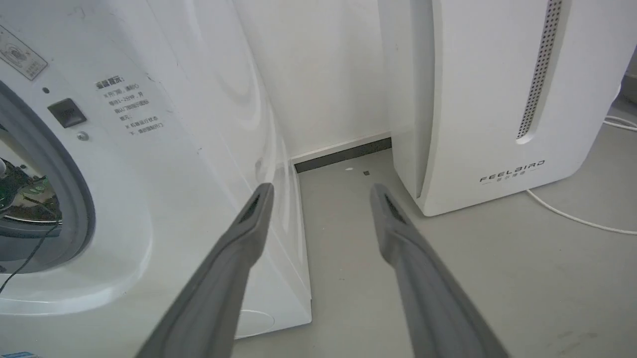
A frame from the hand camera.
Q1. Going by depth from the camera, is the white FEELAIR-marked appliance at [497, 99] the nearer one relative to the washing machine at [189, 164]?
A1. No.

Q2. Can you tell if the surface at [490, 42] is closer to the camera than the surface at [292, 70]?
A2. Yes.

Q3. How far does the surface at [457, 119] lie from the point of view of this shot?
A3. 16.2 inches.

Q4. What's the z-distance of the surface at [538, 44] from the camera?
A4. 13.6 inches.

Q5. So how far away from us is the surface at [208, 34] in this picture?
A5. 12.6 inches.

Q6. Estimate the real-world distance between the washing machine at [189, 164] and the white FEELAIR-marked appliance at [497, 99].
A6. 18.3 inches.

Q7. What's the distance from my viewpoint to the surface at [256, 311]?
A7. 15.8 inches.

Q8. Estimate the camera's range to the surface at [490, 98].
A8. 15.5 inches.

